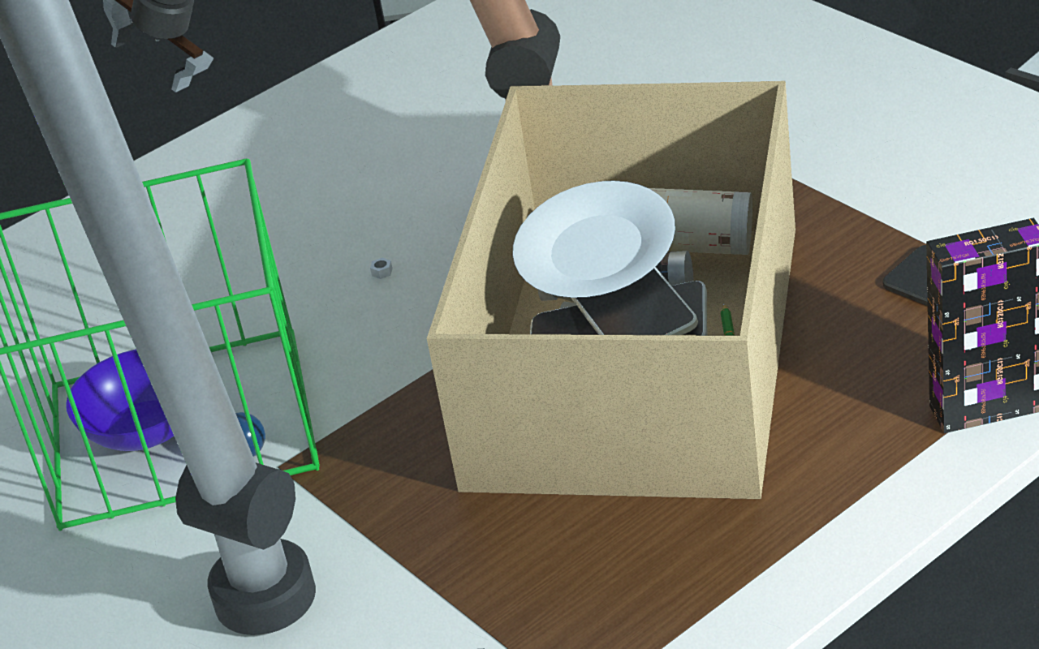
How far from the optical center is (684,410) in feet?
5.572

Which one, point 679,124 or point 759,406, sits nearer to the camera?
point 759,406

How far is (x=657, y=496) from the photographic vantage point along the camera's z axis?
1.764 metres

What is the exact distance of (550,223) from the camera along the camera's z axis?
187.9cm

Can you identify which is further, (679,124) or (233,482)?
(679,124)

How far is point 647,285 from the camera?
1803 mm

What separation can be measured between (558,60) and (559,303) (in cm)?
45.2

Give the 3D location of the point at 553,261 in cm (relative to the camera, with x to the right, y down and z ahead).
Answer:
(3.1, -5.6, 185.2)

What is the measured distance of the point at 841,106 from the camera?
2196 millimetres

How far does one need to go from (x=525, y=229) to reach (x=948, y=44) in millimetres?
1766

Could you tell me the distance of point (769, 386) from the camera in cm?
180.5

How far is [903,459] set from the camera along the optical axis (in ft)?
5.773

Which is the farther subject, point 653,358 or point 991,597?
point 991,597

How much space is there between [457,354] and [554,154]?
37.9 centimetres

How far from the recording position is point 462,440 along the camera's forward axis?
5.788 ft

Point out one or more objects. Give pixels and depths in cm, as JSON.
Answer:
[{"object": "plate", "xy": [593, 238], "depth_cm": 186.0}, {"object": "box", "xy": [984, 324], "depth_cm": 171.3}]

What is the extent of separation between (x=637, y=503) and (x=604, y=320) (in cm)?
15.7

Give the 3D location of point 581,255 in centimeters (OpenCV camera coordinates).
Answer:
(5.5, -6.1, 184.9)
